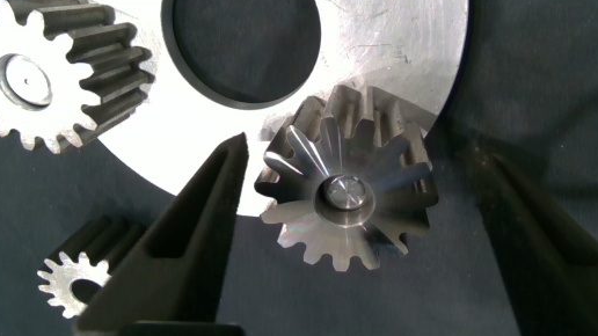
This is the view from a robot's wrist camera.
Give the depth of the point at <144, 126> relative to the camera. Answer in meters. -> I'd say 0.136 meters.
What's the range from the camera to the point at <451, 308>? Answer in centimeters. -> Close to 16.7 centimeters.
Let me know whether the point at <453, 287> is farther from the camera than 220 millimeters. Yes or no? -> No.
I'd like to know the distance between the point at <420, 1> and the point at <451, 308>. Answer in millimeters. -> That's roughly 133 millimeters.
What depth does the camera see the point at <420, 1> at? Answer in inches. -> Around 4.1 inches.
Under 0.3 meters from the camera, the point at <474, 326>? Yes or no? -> Yes.
